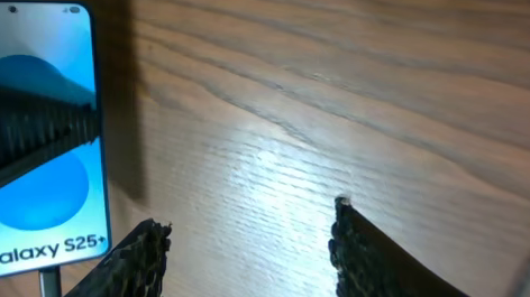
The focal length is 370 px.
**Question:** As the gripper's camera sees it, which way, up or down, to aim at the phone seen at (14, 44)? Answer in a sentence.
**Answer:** Move the hand up.

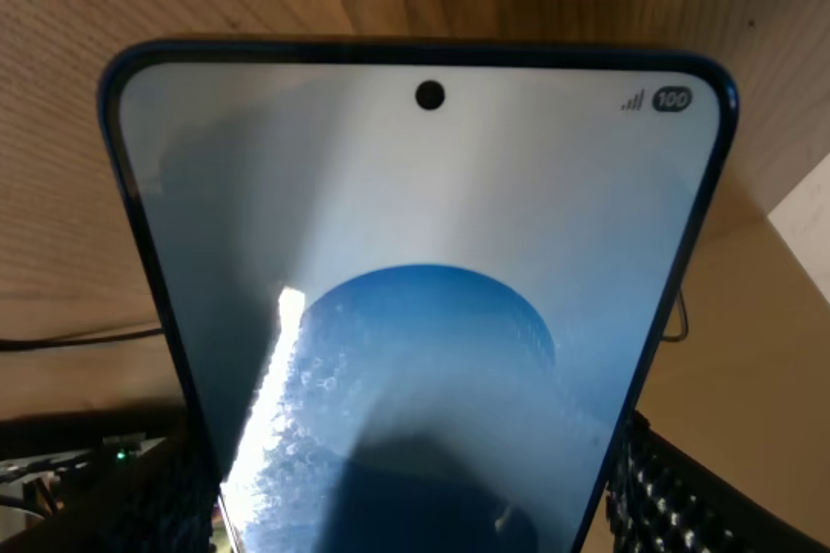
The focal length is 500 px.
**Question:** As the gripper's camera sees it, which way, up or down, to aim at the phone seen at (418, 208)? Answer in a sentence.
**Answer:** Move the hand up.

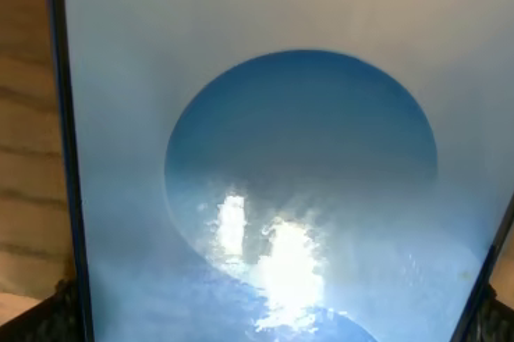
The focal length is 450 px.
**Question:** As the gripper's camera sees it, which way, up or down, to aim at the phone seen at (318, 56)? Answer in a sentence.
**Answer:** Move the hand up.

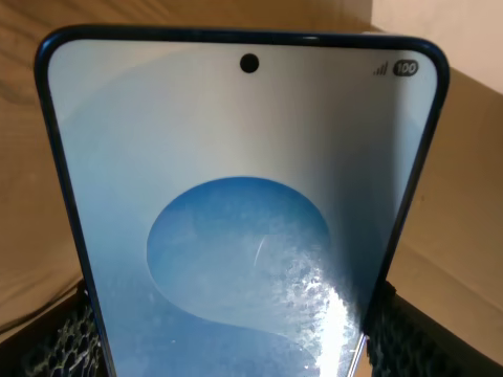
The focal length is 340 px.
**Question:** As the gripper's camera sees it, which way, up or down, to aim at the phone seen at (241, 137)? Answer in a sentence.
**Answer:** Move the hand up.

